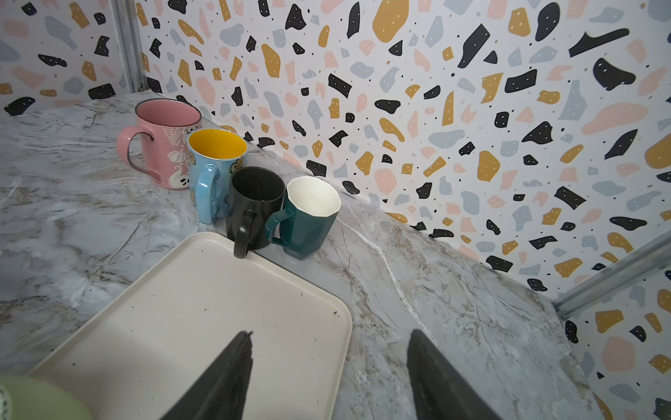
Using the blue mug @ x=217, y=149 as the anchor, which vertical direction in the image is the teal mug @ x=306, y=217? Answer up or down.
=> down
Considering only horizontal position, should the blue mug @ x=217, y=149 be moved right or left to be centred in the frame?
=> right
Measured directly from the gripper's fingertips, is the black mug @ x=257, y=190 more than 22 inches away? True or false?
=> false
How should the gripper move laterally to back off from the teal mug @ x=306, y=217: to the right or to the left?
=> right
